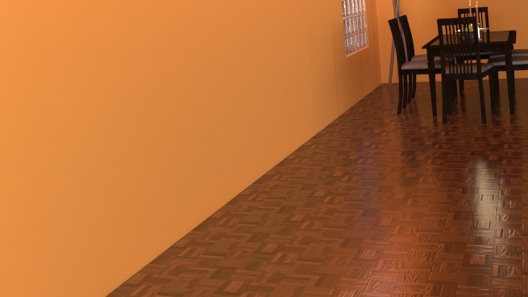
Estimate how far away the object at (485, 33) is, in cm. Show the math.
Opposite edges: (448, 34), (490, 34)
Actual size ≈ 36.4 cm
Size in the image = 490 − 448 = 42 px
Focal length ≈ 710 px
Depth = focal length × actual size ÷ size in the image = 710 × 36.4 ÷ 42 = 615.3 cm
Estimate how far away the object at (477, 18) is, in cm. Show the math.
Opposite edges: (476, 1), (480, 40)
Actual size ≈ 32.0 cm
Size in the image = √((480 − 476)² + (40 − 1)²) = 39 px
Depth = focal length × actual size ÷ size in the image = 710 × 32.0 ÷ 39 = 582.6 cm
